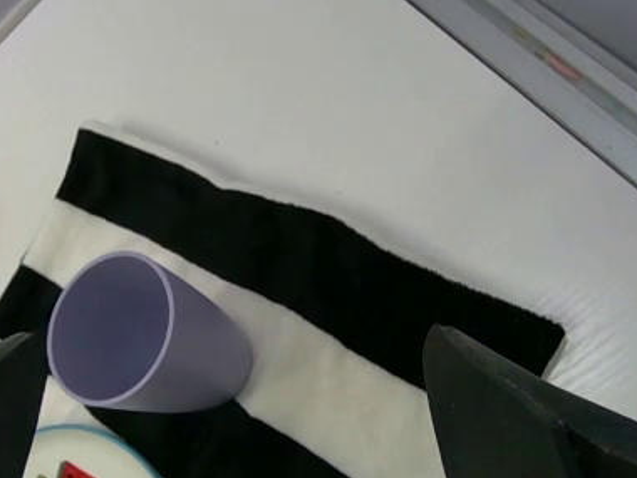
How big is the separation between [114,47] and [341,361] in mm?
330

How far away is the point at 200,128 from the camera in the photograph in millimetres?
470

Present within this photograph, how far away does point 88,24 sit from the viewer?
55.6 centimetres

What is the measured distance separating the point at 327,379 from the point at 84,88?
1.068ft

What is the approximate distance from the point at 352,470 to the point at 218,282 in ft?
0.46

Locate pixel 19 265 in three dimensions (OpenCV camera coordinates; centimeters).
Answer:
(-22.4, 2.0, 47.7)

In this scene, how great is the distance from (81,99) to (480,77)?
31.6 centimetres

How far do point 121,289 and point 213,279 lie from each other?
0.08 meters

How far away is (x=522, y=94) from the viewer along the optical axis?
395 mm

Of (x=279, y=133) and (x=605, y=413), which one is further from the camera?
(x=279, y=133)

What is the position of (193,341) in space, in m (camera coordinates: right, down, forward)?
(-0.061, 0.050, 0.319)

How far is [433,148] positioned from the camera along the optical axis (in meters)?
0.40

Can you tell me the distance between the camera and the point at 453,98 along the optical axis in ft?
1.33

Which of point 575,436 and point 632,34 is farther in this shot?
point 632,34

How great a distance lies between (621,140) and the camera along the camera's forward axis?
366 mm

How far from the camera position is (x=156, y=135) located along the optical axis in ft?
1.59

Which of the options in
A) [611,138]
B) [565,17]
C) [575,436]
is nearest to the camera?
[575,436]

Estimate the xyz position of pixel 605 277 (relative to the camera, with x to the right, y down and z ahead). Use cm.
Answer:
(14.3, 1.9, 34.3)

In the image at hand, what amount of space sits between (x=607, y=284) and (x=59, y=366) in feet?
0.91

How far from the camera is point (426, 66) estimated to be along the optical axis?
42.0cm

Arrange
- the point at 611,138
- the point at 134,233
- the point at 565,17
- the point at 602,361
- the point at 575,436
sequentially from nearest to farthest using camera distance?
the point at 575,436 → the point at 602,361 → the point at 611,138 → the point at 565,17 → the point at 134,233

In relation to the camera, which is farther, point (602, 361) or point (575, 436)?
point (602, 361)

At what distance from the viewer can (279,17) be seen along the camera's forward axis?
47.6 cm
